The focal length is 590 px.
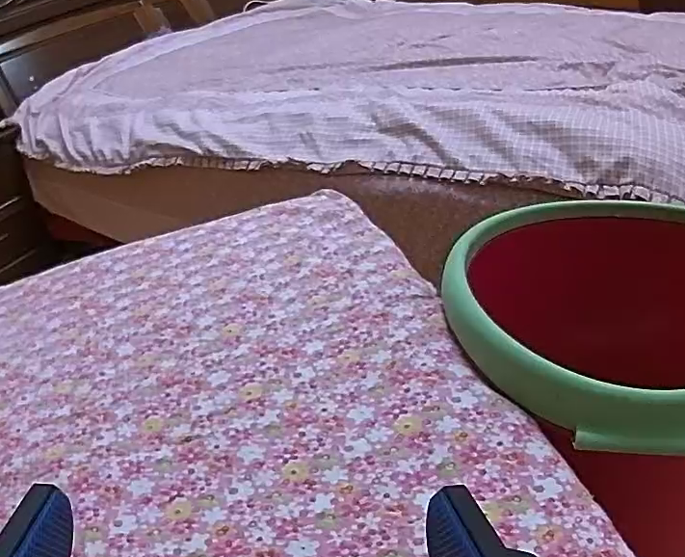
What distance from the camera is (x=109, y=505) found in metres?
0.271

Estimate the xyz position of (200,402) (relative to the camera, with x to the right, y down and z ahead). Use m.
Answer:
(-0.081, 0.071, 0.333)

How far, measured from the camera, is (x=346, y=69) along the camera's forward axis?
4.718 ft

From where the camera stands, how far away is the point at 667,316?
17.14 inches

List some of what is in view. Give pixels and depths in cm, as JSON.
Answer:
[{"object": "red bin", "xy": [634, 295], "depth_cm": 44.9}]

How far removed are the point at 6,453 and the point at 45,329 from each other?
5.77 inches

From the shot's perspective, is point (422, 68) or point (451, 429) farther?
point (422, 68)

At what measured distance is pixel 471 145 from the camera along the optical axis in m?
0.863

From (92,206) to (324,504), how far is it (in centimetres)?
150.3

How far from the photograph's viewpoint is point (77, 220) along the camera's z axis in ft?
5.466

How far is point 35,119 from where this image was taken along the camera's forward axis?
1695 millimetres

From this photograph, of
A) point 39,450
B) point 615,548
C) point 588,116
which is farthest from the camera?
point 588,116

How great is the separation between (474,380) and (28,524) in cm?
26.0

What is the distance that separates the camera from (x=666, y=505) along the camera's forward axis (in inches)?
11.69

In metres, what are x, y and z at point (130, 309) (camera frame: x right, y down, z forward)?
(-0.164, 0.023, 0.441)

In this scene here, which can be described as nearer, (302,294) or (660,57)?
(302,294)

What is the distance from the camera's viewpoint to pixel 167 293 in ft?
1.500

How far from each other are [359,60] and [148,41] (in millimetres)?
1040
